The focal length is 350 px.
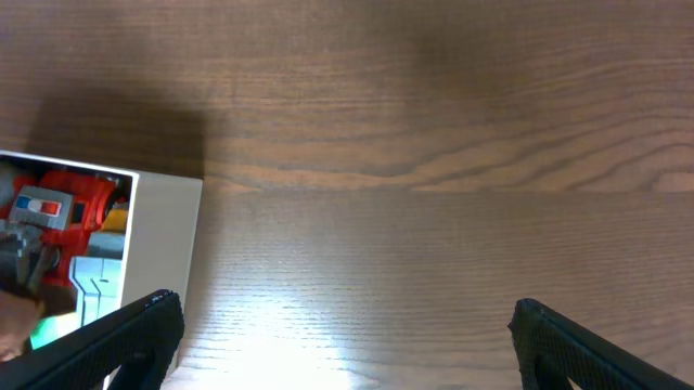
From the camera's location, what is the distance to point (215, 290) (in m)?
0.335

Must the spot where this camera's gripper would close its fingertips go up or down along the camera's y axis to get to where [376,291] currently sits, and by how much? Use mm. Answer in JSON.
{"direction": "down", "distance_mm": 58}

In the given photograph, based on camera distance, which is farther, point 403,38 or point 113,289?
point 403,38

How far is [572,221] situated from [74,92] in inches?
19.43

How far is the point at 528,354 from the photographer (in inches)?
3.38

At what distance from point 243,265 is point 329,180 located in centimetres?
11.5

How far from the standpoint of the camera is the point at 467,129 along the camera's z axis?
1.081 feet

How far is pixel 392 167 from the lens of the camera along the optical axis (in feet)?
1.086

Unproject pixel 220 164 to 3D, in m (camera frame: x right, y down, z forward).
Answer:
(-0.118, -0.028, 0.337)

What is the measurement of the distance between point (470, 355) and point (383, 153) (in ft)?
0.676

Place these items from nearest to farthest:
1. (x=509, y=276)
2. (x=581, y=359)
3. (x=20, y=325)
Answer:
(x=581, y=359) < (x=20, y=325) < (x=509, y=276)

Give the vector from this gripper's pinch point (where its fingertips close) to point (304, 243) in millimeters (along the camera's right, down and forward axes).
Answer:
(-37, 12, 238)

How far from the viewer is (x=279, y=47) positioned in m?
0.336

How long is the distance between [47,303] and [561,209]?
44.3cm

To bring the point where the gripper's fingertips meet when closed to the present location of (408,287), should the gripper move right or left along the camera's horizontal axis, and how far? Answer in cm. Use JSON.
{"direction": "right", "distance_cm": 6.1}

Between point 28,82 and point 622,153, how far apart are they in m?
0.575

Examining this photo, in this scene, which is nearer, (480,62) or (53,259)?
(53,259)

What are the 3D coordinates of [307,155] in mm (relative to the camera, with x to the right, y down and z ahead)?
(-34, -36, 334)

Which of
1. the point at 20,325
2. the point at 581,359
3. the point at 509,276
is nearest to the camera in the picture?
the point at 581,359

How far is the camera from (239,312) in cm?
33.4

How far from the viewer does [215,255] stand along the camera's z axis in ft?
1.101

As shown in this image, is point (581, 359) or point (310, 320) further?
point (310, 320)

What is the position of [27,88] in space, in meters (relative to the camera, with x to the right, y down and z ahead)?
(-0.312, -0.104, 0.344)

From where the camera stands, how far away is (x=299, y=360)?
1.088 ft

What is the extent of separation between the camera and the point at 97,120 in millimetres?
341

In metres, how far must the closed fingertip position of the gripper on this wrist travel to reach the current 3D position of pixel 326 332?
0.256

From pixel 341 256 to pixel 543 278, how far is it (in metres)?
0.190
